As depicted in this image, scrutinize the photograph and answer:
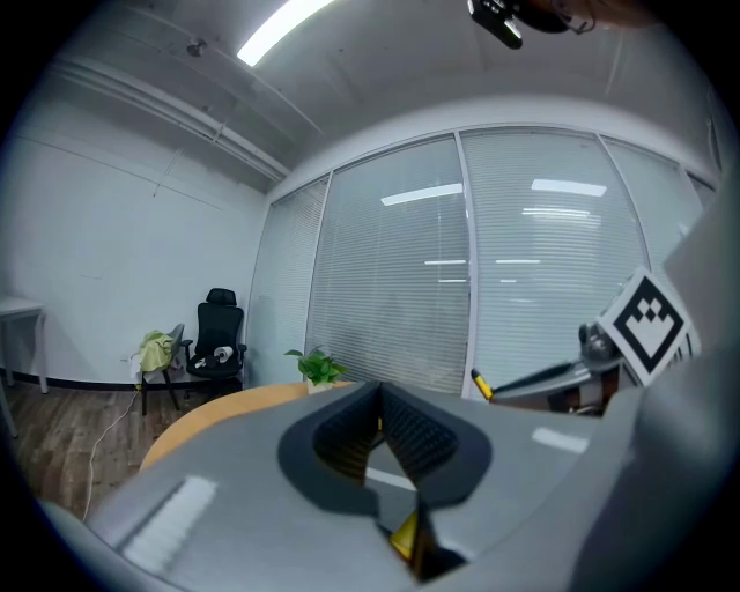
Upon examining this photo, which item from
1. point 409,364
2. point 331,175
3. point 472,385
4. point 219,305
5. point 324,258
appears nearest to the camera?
point 472,385

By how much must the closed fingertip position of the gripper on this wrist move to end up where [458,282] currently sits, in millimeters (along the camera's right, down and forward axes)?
(410, -113, 691)

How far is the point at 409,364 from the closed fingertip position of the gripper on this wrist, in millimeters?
830

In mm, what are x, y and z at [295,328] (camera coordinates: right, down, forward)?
(-613, 271, 1300)

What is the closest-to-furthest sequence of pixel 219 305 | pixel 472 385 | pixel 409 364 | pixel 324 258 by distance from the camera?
pixel 472 385, pixel 409 364, pixel 324 258, pixel 219 305

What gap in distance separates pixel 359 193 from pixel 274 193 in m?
1.484

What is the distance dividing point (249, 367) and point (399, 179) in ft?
7.551

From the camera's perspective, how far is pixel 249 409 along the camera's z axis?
1.446 feet

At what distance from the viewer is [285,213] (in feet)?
5.515

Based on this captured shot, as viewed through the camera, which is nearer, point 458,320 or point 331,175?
point 458,320

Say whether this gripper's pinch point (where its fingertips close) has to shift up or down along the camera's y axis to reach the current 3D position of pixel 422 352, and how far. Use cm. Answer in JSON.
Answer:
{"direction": "down", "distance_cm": 23.5}

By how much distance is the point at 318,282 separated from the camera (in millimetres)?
1246

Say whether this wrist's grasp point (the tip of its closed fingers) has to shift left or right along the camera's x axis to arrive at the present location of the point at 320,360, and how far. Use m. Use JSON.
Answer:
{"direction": "left", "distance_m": 0.211}

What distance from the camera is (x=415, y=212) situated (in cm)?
96.4

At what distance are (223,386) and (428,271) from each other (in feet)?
7.423

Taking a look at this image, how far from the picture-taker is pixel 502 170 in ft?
2.418

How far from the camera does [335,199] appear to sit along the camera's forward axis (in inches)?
51.61

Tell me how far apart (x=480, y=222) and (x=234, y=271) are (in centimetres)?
243.1

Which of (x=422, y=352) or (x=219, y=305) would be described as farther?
(x=219, y=305)

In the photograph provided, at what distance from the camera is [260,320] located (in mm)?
1585

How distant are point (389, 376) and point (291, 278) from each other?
1109 millimetres

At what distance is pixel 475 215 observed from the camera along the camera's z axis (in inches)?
31.47

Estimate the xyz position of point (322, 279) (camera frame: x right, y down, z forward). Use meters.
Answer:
(-0.370, -0.114, 1.235)

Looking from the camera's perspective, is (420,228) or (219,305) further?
(219,305)

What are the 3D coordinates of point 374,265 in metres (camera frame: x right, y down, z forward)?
(0.007, -0.180, 1.046)

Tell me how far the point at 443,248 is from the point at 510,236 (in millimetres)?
348

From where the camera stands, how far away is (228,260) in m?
1.702
